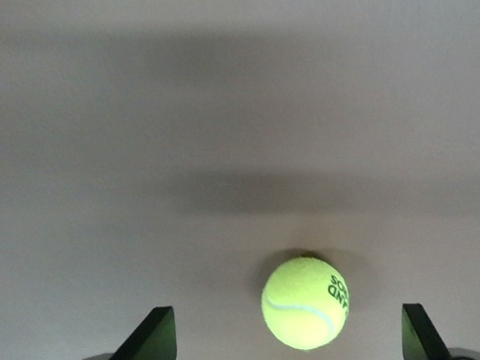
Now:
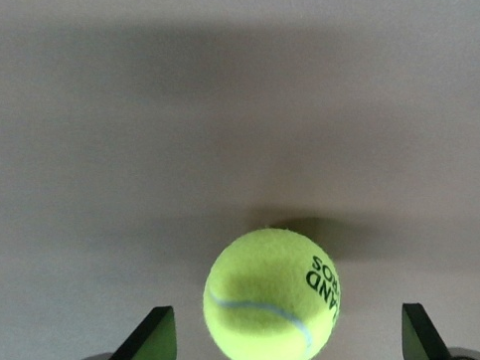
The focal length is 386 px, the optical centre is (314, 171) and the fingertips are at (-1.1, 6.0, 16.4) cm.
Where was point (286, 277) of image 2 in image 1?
[315, 289]
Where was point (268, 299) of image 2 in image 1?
[305, 304]
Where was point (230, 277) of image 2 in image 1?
[281, 291]
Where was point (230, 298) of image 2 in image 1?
[281, 303]
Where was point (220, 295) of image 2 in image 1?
[275, 302]
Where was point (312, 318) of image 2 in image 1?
[332, 314]
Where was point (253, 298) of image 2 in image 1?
[296, 303]
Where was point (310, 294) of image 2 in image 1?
[331, 299]
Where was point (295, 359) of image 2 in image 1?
[322, 341]
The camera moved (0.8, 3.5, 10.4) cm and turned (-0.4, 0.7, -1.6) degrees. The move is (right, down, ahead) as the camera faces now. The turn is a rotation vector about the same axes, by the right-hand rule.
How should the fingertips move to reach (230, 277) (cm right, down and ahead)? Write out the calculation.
Match in image 1: (281, 291)
Lens distortion: small
Corrected for the turn = (281, 291) rotated by (0.4, -0.7, 1.6) degrees = (273, 287)
Shift in x = 273 − 230 = 43 px
Pixels from centre = 273 − 314 = -41 px
Depth = (focal length × move right − pixels from centre × move ahead) ÷ shift = (386 × 0.8 − (-41) × 10.4) ÷ 43 = (308.8 − (-426.4)) ÷ 43 = 735.2 ÷ 43 = 17.1 cm
Right of the camera = (x − centre x) × depth ÷ focal length = (230 − 314) × 17.1 ÷ 386 = -3.7 cm
Down from the camera = (y − centre y) × depth ÷ focal length = (277 − 171) × 17.1 ÷ 386 = 4.7 cm
From the fingertips = (right, down, depth) − fingertips = (-3.7, 4.7, 17.1) − (-1.1, 6.0, 16.4) = (-2.6, -1.3, 0.7) cm
Is that point where the fingertips would close? maybe
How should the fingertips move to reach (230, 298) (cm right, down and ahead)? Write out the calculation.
Match in image 1: (281, 303)
Lens distortion: small
Corrected for the turn = (281, 303) rotated by (0.4, -0.7, 1.6) degrees = (273, 299)
Shift in x = 273 − 230 = 43 px
Pixels from centre = 273 − 314 = -41 px
Depth = (focal length × move right − pixels from centre × move ahead) ÷ shift = (386 × 0.8 − (-41) × 10.4) ÷ 43 = (308.8 − (-426.4)) ÷ 43 = 735.2 ÷ 43 = 17.1 cm
Right of the camera = (x − centre x) × depth ÷ focal length = (230 − 314) × 17.1 ÷ 386 = -3.7 cm
Down from the camera = (y − centre y) × depth ÷ focal length = (298 − 171) × 17.1 ÷ 386 = 5.6 cm
From the fingertips = (right, down, depth) − fingertips = (-3.7, 5.6, 17.1) − (-1.1, 6.0, 16.4) = (-2.6, -0.4, 0.7) cm
Is that point where the fingertips would close? maybe
